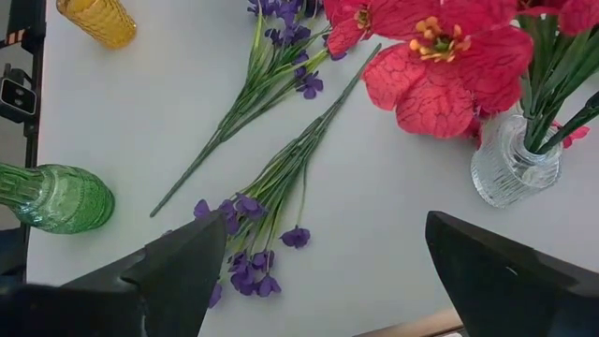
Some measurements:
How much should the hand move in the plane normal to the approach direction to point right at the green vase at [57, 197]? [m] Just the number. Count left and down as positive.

(+0.253, +0.074)

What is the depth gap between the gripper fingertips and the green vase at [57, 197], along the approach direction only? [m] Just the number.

0.173

